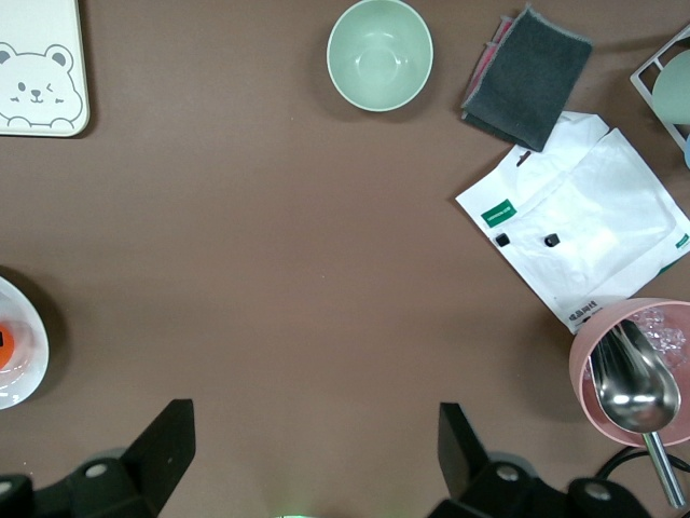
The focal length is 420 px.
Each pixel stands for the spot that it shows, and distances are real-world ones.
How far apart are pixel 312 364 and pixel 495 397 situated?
10.95 inches

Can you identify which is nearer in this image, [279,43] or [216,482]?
[279,43]

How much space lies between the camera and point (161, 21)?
51.4 centimetres

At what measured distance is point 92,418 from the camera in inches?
25.39

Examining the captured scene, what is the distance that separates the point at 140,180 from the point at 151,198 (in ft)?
0.09

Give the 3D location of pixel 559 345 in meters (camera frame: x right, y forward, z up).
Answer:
(0.306, 0.601, -0.123)

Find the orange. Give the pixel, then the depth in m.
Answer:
(3, 336), 0.599 m

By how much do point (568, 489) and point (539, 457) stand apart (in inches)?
25.43

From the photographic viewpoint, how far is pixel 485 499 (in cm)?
9.4

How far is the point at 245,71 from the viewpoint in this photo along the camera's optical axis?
0.53 metres

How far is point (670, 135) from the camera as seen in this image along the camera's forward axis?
1.744 ft

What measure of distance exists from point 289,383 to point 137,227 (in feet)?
1.02

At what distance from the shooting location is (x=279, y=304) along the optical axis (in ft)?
1.96

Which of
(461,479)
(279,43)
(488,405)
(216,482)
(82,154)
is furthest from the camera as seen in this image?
(216,482)

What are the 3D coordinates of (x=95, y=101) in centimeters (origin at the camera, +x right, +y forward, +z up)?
(-32.9, 53.8, 20.6)

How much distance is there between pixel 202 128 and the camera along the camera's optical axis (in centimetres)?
54.3

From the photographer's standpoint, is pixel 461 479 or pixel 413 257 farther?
pixel 413 257

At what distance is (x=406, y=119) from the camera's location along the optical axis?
21.04 inches
